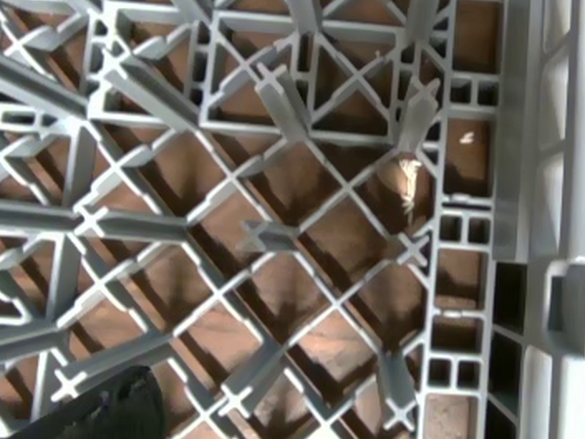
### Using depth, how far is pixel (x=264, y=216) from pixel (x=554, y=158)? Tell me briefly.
About 13.9 cm.

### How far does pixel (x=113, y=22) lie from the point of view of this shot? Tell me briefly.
Around 27.6 cm.

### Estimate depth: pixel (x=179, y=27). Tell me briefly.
Roughly 27.3 cm.

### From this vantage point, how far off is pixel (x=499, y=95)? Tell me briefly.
Around 24.6 cm.

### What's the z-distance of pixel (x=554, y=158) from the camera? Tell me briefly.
About 18.5 cm from the camera.

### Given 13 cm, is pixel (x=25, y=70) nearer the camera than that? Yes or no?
No.

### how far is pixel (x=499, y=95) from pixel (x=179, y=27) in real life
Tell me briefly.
Around 16.0 cm, point to point.

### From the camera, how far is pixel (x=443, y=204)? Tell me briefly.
Estimated at 25.1 cm.

